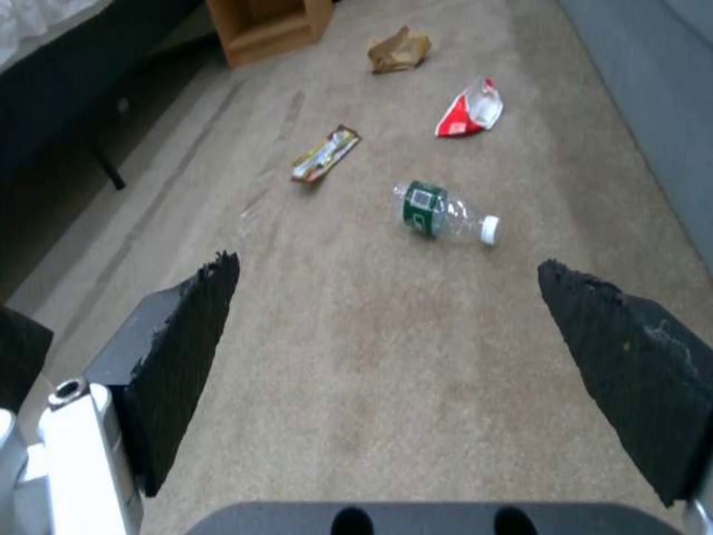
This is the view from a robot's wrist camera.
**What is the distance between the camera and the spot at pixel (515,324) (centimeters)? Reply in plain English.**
The spot at pixel (515,324) sits 47.1 centimeters from the camera.

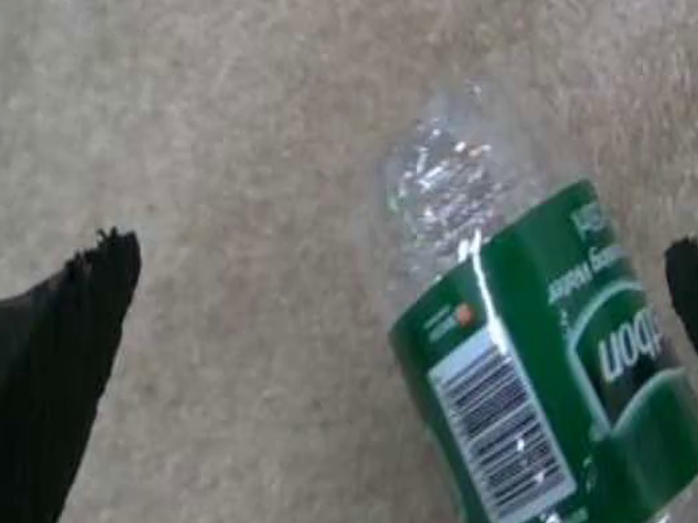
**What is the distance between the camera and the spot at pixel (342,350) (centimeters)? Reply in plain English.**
The spot at pixel (342,350) sits 20.3 centimeters from the camera.

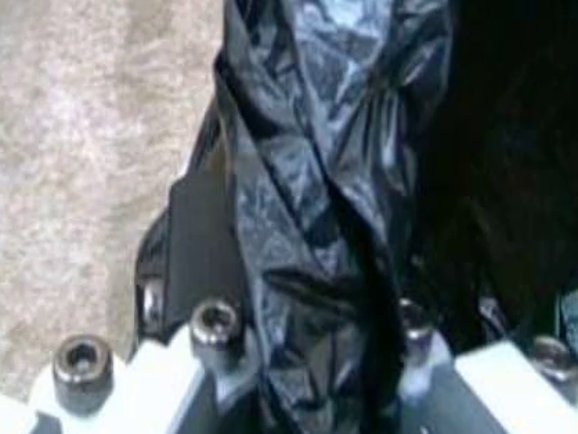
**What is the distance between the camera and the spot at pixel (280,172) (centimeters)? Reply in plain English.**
The spot at pixel (280,172) sits 9.5 centimeters from the camera.

